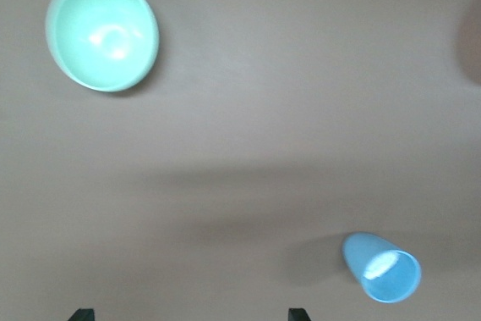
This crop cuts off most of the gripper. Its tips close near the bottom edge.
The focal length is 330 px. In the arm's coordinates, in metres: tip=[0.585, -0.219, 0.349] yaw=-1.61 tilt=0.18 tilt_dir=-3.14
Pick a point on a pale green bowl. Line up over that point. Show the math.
Pale green bowl: at (102, 35)
Where the gripper would land: (204, 171)
Error right in the image ≈ -0.133 m
Error up in the image ≈ 0.196 m
Image right, in the arm's axes = (cos(yaw), sin(yaw)) = (cos(-1.61), sin(-1.61)) = (-0.039, -0.999)
Image up, in the arm's axes = (-sin(yaw), cos(yaw)) = (0.999, -0.039)
Move = error right × image right + error up × image up = -0.133 × (-0.039, -0.999) + 0.196 × (0.999, -0.039) = (0.201, 0.125) m
Target = tip + move = (0.585, -0.219) + (0.201, 0.125) = (0.786, -0.094) m
Distance to move = √(0.201² + 0.125²) = 0.237 m
Lined up already (within 0.02 m)? 0.237 ≥ 0.02, so no
